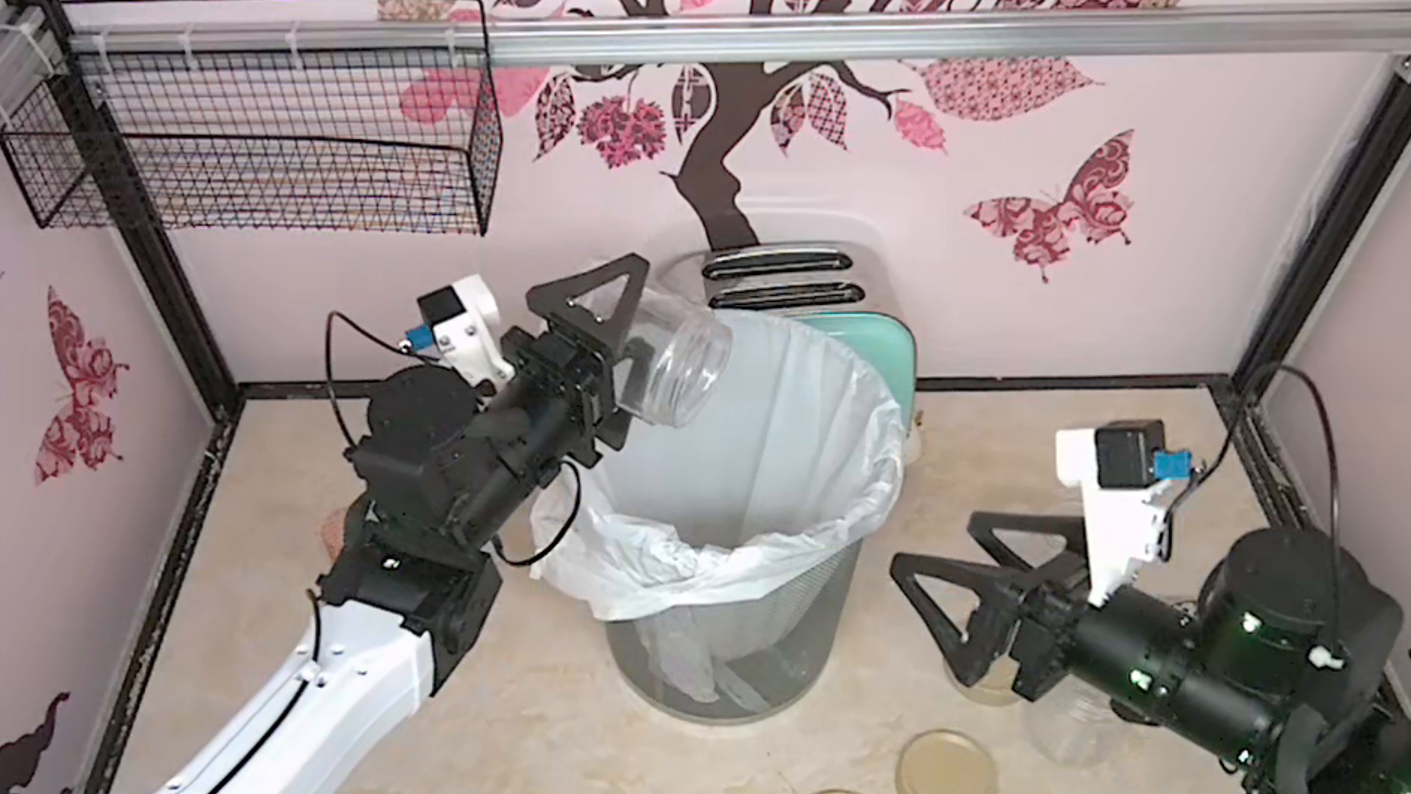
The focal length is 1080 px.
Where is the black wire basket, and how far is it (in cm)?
(227, 112), 96.2 cm
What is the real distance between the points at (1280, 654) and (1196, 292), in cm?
85.7
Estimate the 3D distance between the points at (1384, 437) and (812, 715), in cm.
63.9
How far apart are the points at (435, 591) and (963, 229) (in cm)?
77.1
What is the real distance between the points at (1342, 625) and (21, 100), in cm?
96.9
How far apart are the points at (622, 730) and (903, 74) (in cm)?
65.5
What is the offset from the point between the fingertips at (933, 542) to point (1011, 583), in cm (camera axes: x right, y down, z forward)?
1.7, 1.6, -10.0
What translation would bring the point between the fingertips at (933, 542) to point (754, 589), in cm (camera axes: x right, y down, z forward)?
-10.0, 3.9, 11.8
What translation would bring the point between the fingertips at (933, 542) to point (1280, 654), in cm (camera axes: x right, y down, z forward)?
11.4, 4.0, -16.9
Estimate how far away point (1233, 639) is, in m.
0.483
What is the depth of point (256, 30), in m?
0.923
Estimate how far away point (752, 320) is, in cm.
90.0
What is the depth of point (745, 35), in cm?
94.7
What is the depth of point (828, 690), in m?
0.996
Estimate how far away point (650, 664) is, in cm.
91.1
